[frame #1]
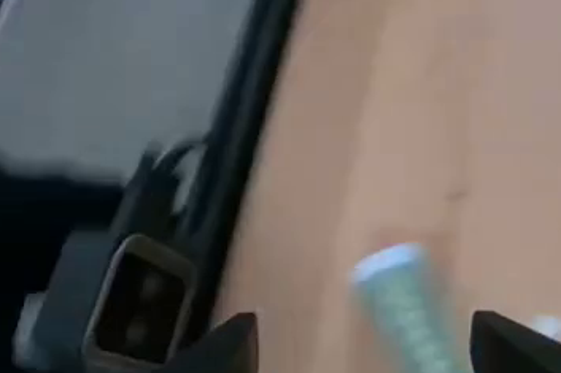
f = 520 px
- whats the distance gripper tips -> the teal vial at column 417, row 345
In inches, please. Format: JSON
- {"answer_in": 3.1}
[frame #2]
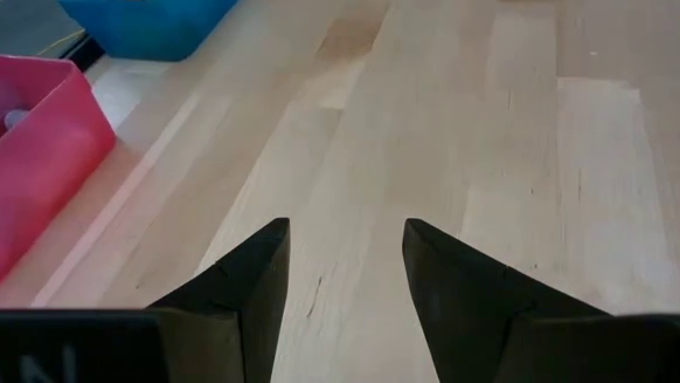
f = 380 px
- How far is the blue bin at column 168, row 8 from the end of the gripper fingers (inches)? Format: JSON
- {"answer_in": 12.3}
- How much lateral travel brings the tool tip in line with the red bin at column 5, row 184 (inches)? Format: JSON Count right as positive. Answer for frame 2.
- {"right_in": -8.0}
